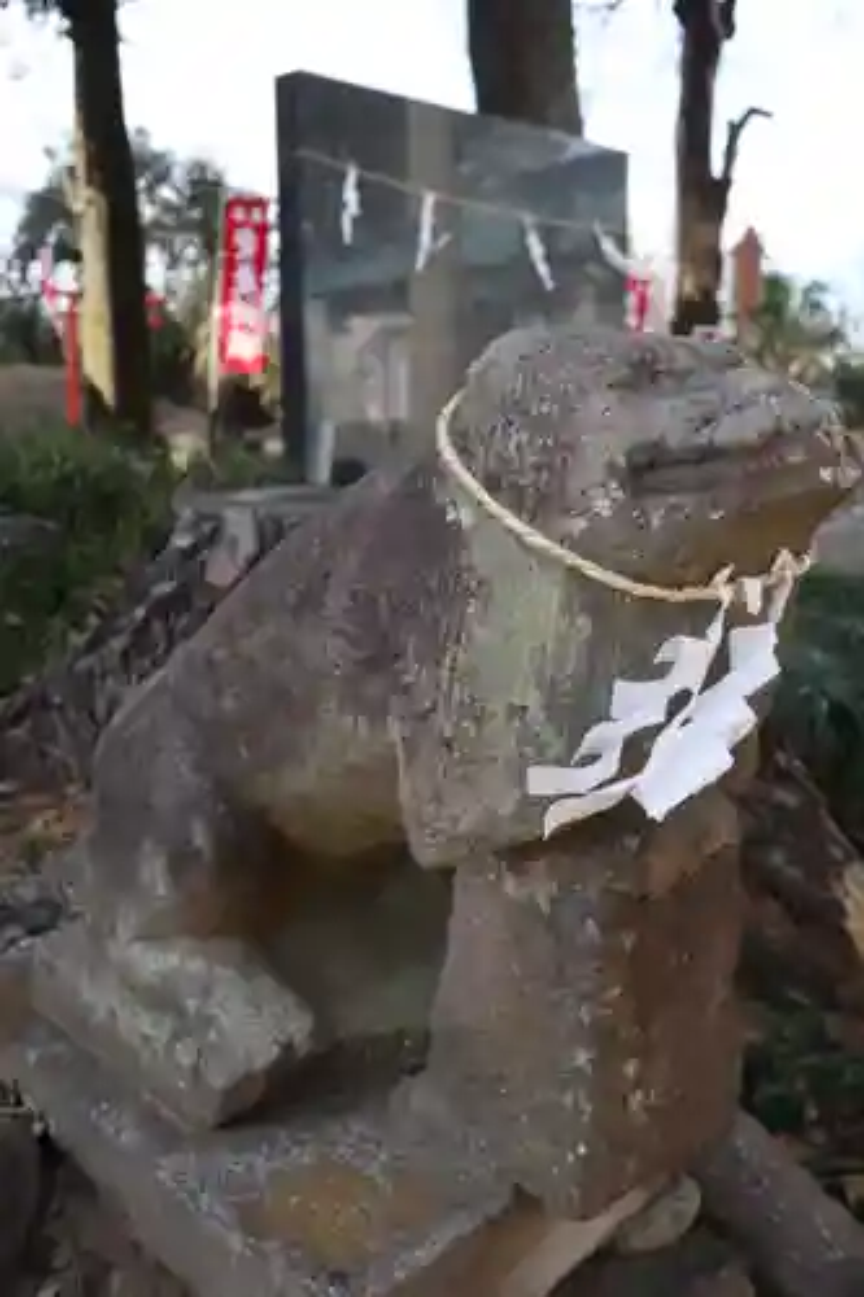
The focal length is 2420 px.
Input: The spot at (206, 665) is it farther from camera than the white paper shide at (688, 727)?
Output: yep
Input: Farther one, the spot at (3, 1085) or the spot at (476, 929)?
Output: the spot at (3, 1085)
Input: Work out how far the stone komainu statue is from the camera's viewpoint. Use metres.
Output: 1.78 meters
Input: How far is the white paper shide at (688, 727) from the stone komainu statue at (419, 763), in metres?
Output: 0.21 meters
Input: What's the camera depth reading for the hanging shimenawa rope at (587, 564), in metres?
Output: 1.66 meters
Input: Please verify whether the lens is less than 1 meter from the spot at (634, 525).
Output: nope
